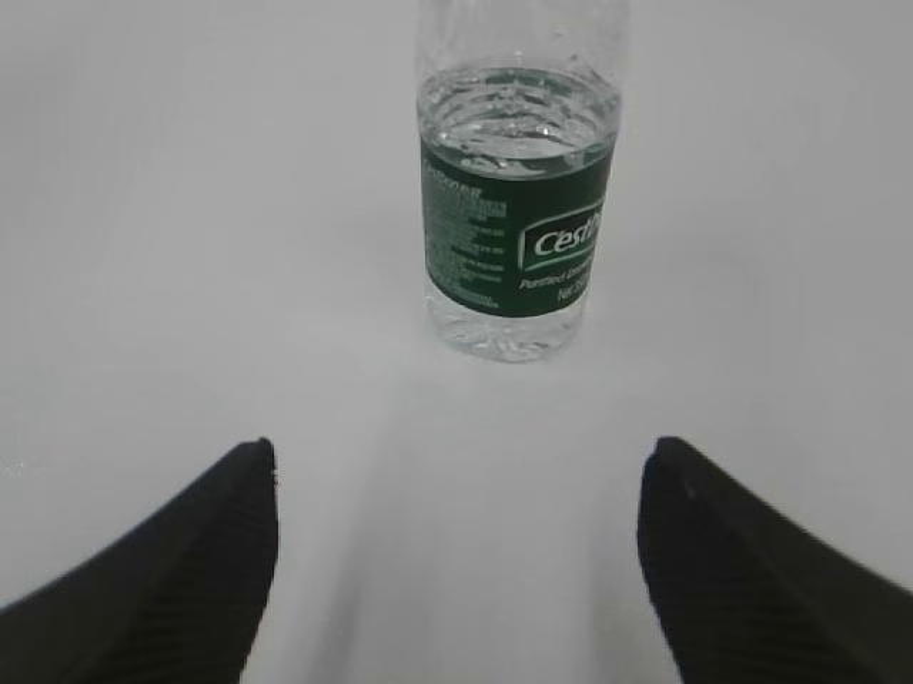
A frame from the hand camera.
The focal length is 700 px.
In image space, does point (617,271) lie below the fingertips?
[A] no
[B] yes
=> [A] no
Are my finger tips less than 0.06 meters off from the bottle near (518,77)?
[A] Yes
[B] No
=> [B] No
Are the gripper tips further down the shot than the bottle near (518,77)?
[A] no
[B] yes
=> [B] yes
